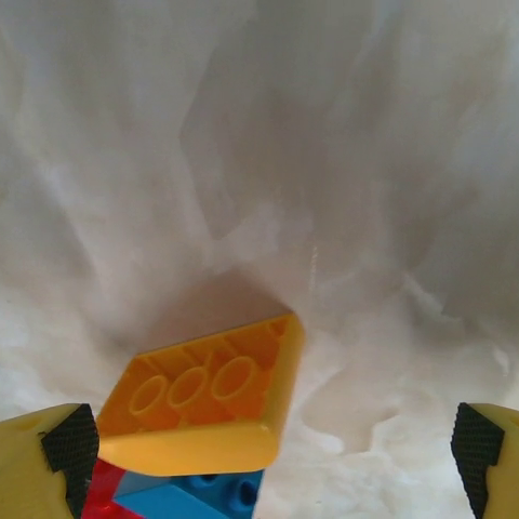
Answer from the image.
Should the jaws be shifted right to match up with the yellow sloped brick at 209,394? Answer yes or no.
No.
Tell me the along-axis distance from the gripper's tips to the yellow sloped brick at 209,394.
0.4 in.
